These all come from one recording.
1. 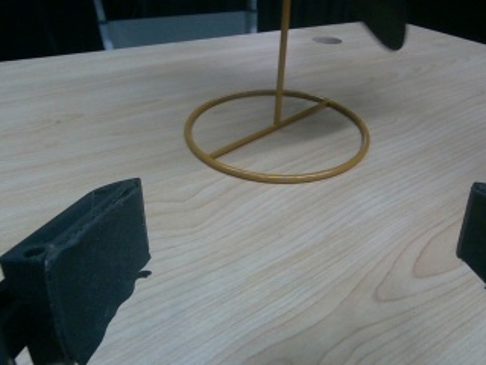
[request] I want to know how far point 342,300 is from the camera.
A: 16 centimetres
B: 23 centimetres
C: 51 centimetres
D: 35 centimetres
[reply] A
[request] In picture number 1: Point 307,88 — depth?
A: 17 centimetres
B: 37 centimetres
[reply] B
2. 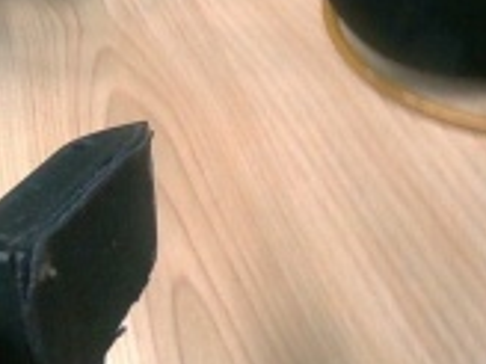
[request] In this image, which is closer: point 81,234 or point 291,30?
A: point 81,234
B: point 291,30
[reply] A
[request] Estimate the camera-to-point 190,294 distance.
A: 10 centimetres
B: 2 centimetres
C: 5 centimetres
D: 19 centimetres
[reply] D
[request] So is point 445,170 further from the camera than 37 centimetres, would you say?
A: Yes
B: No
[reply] B
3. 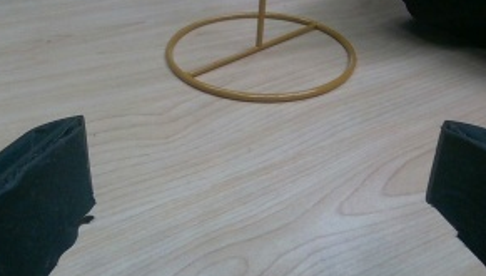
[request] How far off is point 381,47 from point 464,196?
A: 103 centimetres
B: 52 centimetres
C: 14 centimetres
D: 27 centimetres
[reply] D
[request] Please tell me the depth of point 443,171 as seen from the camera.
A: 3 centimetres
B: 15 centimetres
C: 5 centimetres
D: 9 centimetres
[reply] D
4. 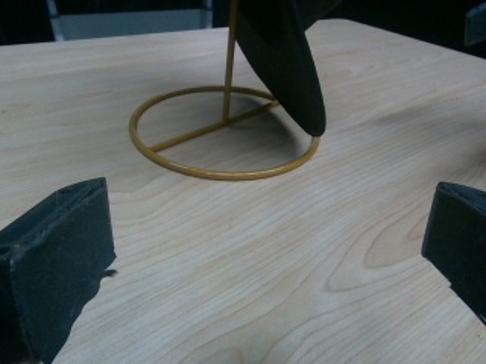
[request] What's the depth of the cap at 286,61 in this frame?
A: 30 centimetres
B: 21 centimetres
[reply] B
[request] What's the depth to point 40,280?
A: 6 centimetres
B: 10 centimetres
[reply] A
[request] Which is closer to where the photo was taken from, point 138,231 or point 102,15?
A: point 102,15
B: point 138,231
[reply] B
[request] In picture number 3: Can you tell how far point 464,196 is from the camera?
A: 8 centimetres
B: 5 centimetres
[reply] A
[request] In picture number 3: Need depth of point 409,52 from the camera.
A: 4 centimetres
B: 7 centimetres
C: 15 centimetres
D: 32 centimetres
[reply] D
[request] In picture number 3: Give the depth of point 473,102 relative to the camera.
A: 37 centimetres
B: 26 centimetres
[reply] B
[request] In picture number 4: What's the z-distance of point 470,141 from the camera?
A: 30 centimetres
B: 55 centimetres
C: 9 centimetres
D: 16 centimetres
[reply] A
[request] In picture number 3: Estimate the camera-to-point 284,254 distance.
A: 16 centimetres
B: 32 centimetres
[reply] A
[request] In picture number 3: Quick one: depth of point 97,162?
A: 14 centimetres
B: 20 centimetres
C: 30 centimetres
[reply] B
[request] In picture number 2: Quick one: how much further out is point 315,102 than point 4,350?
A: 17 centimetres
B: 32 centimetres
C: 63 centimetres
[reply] A
